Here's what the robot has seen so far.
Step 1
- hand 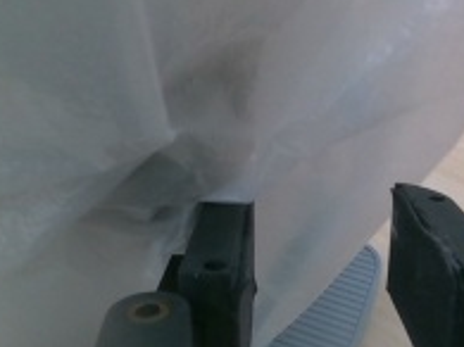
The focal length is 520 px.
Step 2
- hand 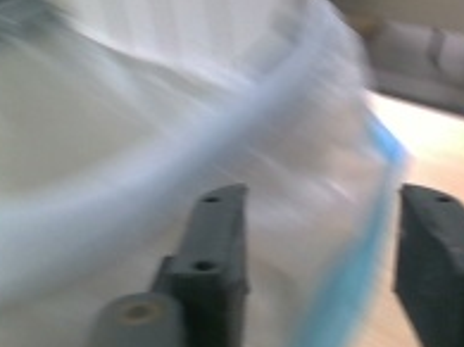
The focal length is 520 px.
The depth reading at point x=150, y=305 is 7.1 cm.
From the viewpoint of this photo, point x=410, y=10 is 177.0 cm away.
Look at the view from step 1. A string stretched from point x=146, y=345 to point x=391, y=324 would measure 17.4 cm.
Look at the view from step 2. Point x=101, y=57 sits 28.2 cm from the camera.
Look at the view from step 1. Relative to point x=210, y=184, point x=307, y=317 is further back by 8.8 cm.
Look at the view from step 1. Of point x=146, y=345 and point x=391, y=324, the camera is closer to point x=146, y=345.
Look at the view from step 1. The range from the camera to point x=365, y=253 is 23.8 cm.
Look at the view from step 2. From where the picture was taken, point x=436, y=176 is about 48.0 cm away.
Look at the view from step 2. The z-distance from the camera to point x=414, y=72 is 191.3 cm.
